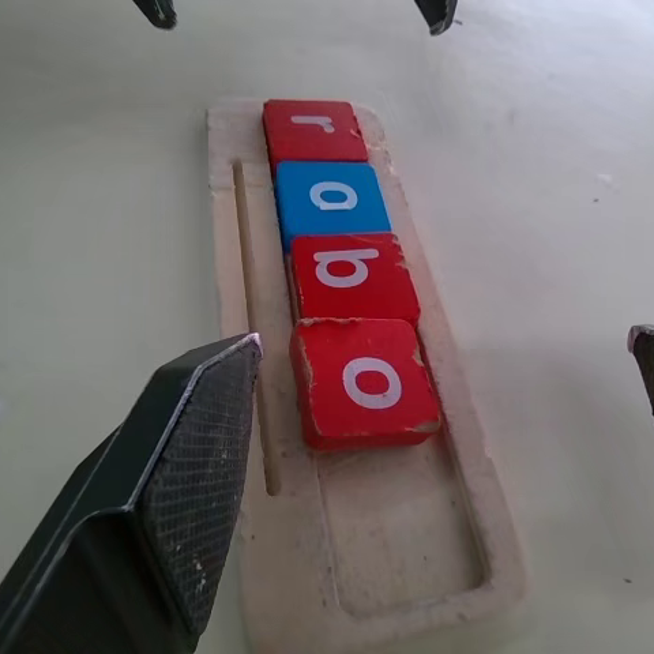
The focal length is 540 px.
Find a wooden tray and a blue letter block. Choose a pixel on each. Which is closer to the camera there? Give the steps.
Wooden tray: at (380, 545), depth ~ 11.6 cm
Blue letter block: at (323, 198), depth ~ 16.2 cm
Depths: 11.6 < 16.2
Answer: wooden tray
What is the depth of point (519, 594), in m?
0.117
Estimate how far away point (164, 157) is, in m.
0.171
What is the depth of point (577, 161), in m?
0.219
